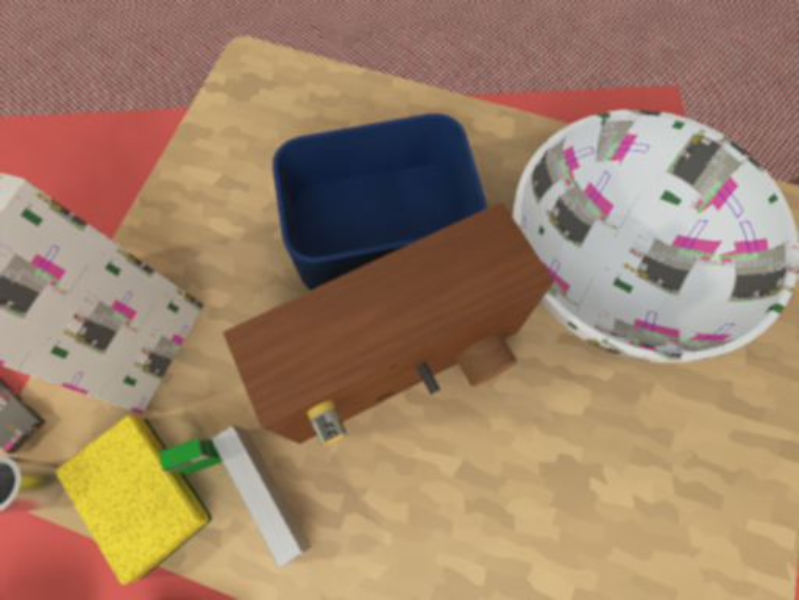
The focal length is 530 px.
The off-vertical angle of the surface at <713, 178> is 27°.
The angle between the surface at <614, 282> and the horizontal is 0°.
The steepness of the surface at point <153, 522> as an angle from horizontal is 0°.
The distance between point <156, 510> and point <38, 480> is 79 millimeters.
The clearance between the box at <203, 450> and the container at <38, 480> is 84 millimeters.
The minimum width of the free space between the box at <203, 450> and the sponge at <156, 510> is 5 millimeters.
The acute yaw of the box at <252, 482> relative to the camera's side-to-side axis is 56°.
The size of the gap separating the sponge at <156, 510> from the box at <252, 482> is 30 millimeters.
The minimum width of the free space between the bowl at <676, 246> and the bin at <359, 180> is 18 millimeters.
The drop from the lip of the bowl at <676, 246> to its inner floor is 65 millimeters.
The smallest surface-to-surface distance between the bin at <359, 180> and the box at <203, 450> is 129 millimeters.
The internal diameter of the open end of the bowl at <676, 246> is 179 millimeters.
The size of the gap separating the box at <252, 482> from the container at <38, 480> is 111 millimeters.
